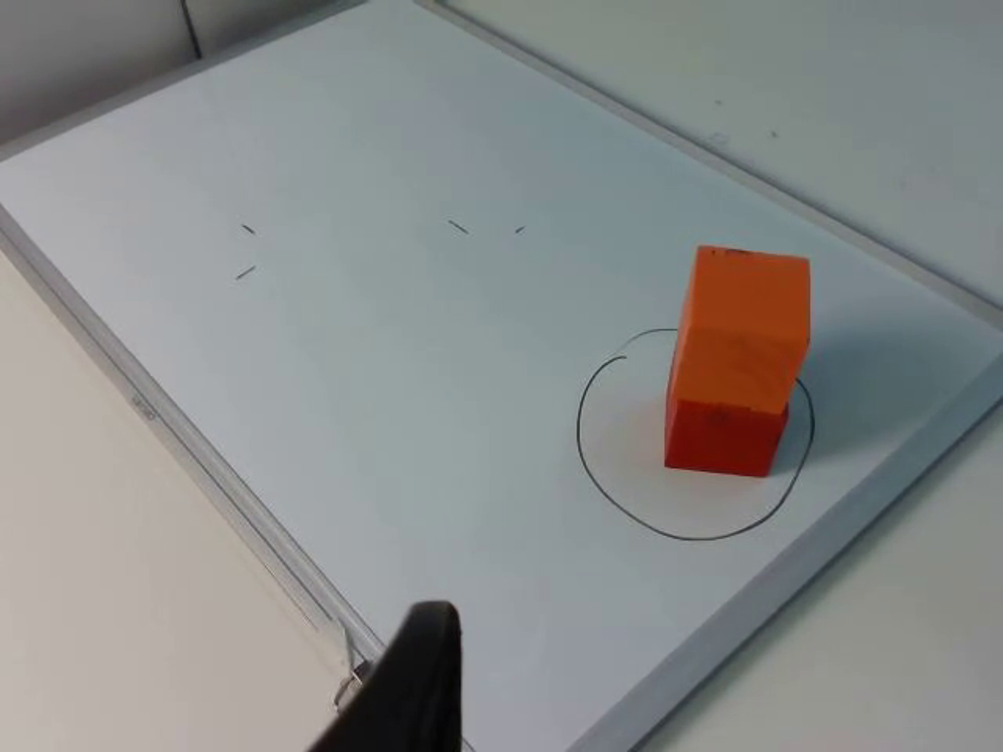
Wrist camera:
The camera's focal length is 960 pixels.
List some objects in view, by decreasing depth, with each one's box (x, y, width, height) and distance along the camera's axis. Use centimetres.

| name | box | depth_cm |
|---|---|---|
| whiteboard | [0, 0, 1003, 752] | 57.8 |
| orange cube | [664, 398, 124, 78] | 45.7 |
| orange cube | [671, 246, 139, 168] | 40.5 |

